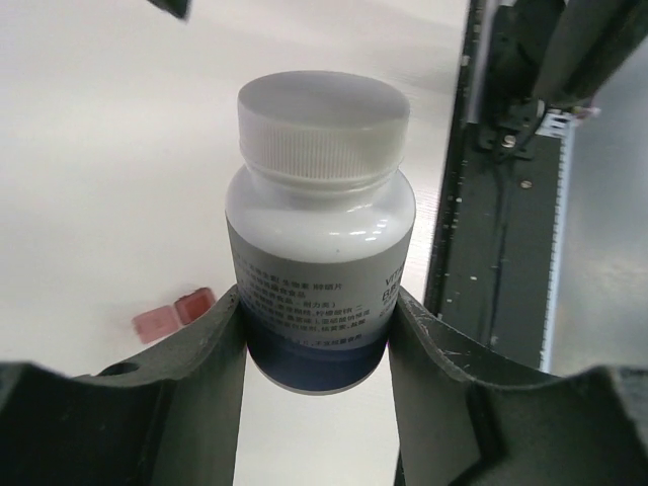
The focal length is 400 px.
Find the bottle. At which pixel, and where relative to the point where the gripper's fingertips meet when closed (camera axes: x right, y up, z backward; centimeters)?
(319, 233), offset (0.0, 2.1, 5.9)

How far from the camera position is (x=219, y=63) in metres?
0.466

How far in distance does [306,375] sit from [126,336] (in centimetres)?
35.0

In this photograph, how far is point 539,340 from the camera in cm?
43.0

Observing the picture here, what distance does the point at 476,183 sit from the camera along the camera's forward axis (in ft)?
1.510

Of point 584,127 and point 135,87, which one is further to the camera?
point 584,127

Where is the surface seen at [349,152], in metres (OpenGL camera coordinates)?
(0.005, 0.019, -0.082)

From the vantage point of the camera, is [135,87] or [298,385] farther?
[135,87]

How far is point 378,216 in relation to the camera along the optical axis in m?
0.095

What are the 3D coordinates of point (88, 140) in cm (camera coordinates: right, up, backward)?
(-26.8, 11.9, -43.9)

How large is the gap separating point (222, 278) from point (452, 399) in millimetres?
379

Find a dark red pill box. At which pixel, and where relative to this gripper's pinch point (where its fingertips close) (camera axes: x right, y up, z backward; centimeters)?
(171, 316), offset (-15.2, -5.2, -24.1)

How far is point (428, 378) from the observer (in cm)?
8.4

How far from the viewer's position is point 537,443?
0.048 m

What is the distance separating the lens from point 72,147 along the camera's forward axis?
17.20 inches

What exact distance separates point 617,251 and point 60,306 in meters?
0.620

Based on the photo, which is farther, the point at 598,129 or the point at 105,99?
the point at 598,129

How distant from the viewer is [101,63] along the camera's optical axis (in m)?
0.456

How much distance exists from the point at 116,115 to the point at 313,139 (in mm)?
455
